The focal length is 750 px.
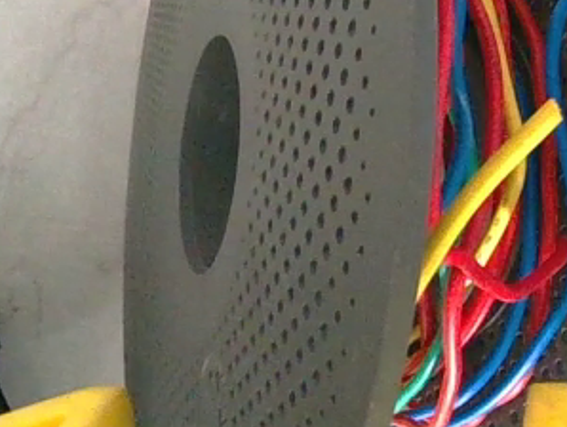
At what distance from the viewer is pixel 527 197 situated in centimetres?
13.8

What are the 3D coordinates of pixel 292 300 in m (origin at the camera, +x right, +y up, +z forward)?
(0.001, -0.013, 0.113)

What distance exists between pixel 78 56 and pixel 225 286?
147 millimetres

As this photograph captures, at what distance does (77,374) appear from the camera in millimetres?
263

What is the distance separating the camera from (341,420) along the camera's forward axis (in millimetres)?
95

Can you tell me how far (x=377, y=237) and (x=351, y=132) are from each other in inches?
0.62

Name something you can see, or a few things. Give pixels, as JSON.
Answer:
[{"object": "thin plastic-coated cables", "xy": [486, 195]}]

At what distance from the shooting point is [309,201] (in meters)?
0.108

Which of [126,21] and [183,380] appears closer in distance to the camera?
[183,380]

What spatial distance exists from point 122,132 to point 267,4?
0.478 feet

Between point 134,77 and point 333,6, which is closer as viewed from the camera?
point 333,6

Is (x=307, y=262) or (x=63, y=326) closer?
(x=307, y=262)

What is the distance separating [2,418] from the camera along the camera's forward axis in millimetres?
85

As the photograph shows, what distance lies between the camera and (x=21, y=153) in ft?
0.836

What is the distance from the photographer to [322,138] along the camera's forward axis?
4.12 inches

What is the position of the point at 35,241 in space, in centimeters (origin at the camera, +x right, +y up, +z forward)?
(-8.3, -0.9, 25.7)

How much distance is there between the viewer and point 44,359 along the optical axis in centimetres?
26.0

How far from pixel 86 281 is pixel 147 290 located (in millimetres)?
62
